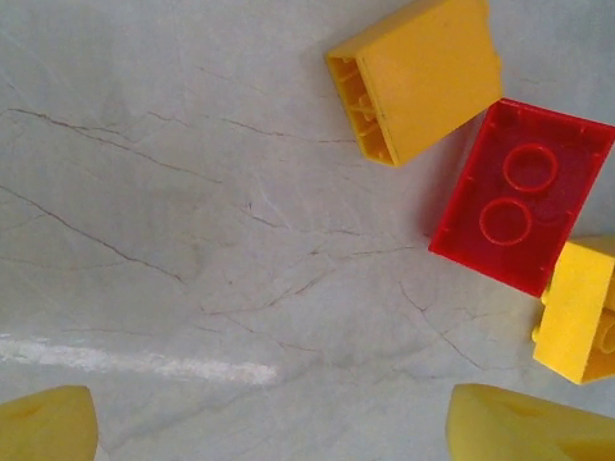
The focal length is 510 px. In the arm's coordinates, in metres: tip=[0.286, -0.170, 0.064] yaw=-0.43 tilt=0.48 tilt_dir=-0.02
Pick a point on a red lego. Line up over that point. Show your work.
Red lego: at (537, 159)
Where the gripper would land: (194, 313)
Gap right in the picture ≈ 0.090 m
Gap up in the picture ≈ 0.038 m
Picture right, in the arm's axes = (cos(yaw), sin(yaw)) = (cos(-0.43), sin(-0.43)) = (0.909, -0.417)
Picture up, in the arm's axes = (-sin(yaw), cos(yaw)) = (0.417, 0.909)
Move = gap right · picture right + gap up · picture up = 0.090 · (0.909, -0.417) + 0.038 · (0.417, 0.909) = (0.098, -0.003) m
Target = tip + move = (0.286, -0.170) + (0.098, -0.003) = (0.384, -0.173) m
Length of the move = √(0.098² + (-0.003)²) = 0.098 m
Lined up already (within 0.02 m)? 0.098 ≥ 0.02, so no
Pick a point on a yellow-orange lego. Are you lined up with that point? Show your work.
Yellow-orange lego: at (420, 72)
Where the gripper would land: (194, 313)
Gap right in the picture ≈ 0.054 m
Gap up in the picture ≈ 0.061 m
Picture right, in the arm's axes = (cos(yaw), sin(yaw)) = (cos(-0.43), sin(-0.43)) = (0.909, -0.417)
Picture up, in the arm's axes = (-sin(yaw), cos(yaw)) = (0.417, 0.909)
Move = gap right · picture right + gap up · picture up = 0.054 · (0.909, -0.417) + 0.061 · (0.417, 0.909) = (0.075, 0.033) m
Target = tip + move = (0.286, -0.170) + (0.075, 0.033) = (0.361, -0.137) m
Length of the move = √(0.075² + 0.033²) = 0.082 m
Lined up (within 0.02 m)? 0.082 ≥ 0.02, so no
